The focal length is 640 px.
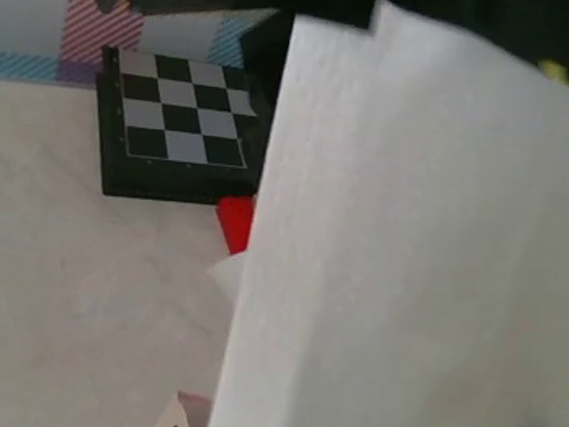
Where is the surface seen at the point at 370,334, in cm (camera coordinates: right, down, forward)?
(1.0, 1.5, 7.8)

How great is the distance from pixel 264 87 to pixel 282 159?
68 millimetres

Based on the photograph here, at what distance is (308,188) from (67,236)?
1.750 ft

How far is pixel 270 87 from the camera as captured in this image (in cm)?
13.7

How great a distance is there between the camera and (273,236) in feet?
0.241

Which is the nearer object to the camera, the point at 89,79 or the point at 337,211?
the point at 337,211

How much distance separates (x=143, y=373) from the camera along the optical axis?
0.515 meters

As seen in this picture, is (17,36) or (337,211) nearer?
(337,211)

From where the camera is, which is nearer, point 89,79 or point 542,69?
point 542,69

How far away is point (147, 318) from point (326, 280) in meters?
0.497

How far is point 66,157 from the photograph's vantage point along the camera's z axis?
625mm

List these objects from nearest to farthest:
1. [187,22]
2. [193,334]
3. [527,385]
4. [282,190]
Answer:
1. [282,190]
2. [527,385]
3. [193,334]
4. [187,22]

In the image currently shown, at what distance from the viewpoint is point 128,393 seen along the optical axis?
1.639ft

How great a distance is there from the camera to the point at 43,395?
1.543ft

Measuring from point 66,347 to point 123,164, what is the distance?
0.601ft

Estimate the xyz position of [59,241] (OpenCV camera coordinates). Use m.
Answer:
(-0.203, 0.025, 0.562)

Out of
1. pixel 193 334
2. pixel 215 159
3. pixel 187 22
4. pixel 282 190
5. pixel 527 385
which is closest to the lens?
pixel 282 190

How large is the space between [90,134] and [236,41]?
0.733ft

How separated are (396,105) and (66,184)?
571 mm

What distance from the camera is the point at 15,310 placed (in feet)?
1.652

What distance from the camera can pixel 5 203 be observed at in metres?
0.564

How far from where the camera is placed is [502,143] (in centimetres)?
9.0

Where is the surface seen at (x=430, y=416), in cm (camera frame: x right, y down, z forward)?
(1.9, 2.6, 8.4)
